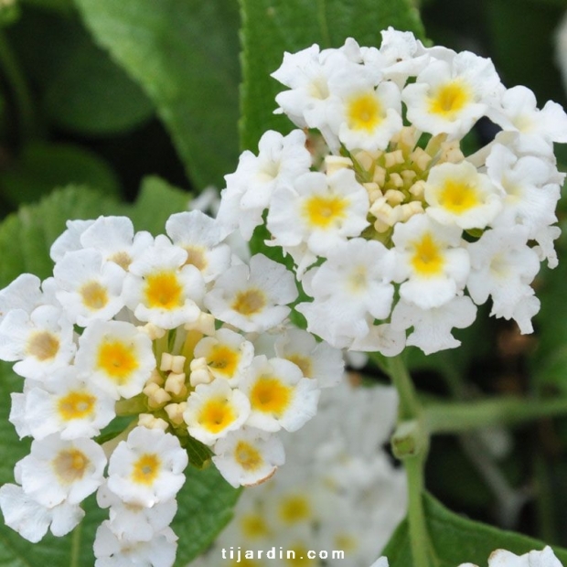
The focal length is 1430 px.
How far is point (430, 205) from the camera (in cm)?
13.4
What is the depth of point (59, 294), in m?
0.14
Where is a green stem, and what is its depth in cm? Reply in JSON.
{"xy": [404, 389], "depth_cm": 16.0}
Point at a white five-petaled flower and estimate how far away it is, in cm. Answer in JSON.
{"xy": [147, 467], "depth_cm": 13.4}
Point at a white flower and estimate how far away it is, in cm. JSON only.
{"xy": [262, 178], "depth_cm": 13.6}
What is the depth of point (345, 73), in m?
0.14
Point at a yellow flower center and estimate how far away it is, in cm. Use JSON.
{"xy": [450, 99], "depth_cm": 13.8}
